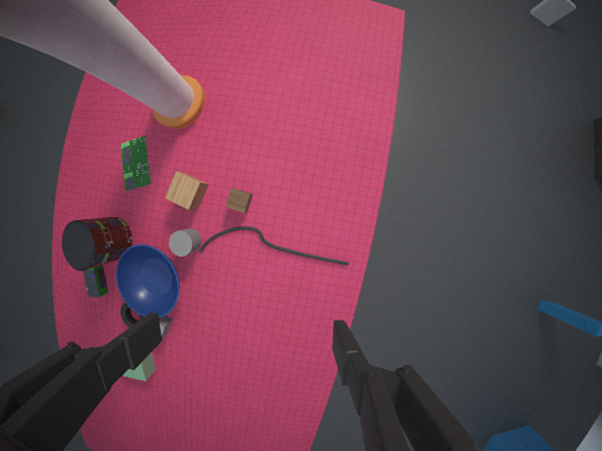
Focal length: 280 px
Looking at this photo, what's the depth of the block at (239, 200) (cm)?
Approximately 38.1cm.

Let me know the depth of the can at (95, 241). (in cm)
Looks like 30.7cm.

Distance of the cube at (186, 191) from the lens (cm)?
It's 36.5cm away.

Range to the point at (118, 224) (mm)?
Somewhere near 378mm.

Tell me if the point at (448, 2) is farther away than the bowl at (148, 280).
yes

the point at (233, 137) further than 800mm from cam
no

